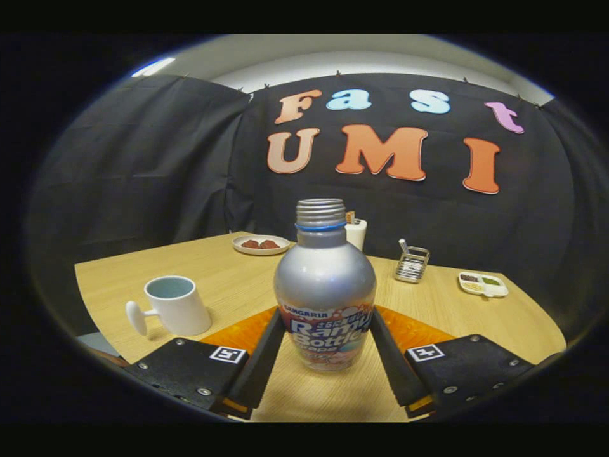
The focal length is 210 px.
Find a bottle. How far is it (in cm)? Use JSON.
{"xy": [325, 280], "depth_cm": 10.4}
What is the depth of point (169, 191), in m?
0.739
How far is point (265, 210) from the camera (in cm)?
106.1
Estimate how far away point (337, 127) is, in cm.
79.6
